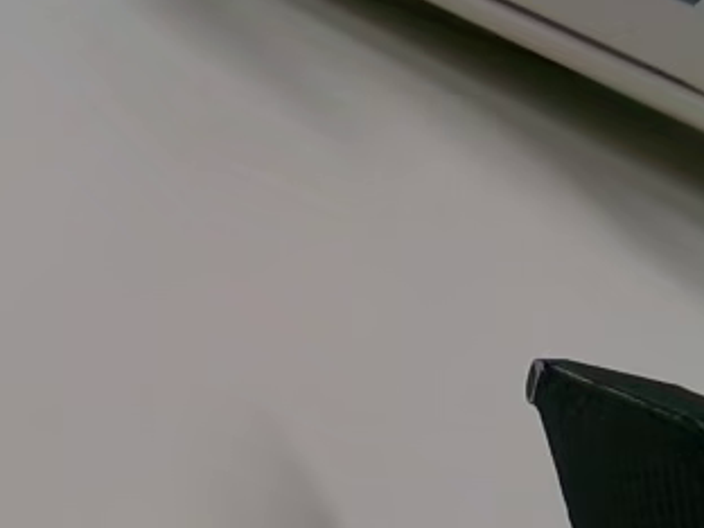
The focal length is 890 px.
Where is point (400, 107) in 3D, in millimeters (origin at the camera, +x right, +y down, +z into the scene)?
(13, -46, 278)

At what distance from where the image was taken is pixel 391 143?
0.257m

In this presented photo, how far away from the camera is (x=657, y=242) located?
23.3cm

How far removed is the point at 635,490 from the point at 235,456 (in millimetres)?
74

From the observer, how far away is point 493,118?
0.923 feet

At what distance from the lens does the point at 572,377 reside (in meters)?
0.099

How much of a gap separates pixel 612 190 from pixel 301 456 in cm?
14.1

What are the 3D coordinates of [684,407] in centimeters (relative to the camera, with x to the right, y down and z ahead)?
(2.8, 1.3, 8.2)

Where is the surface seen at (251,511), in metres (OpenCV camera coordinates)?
(-0.015, 0.038, 0.135)

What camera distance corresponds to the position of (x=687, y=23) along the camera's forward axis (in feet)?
0.804

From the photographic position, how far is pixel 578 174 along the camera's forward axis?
10.21 inches

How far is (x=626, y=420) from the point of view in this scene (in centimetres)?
8.8

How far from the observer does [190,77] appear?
0.892 feet

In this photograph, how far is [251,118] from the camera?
25.5 centimetres
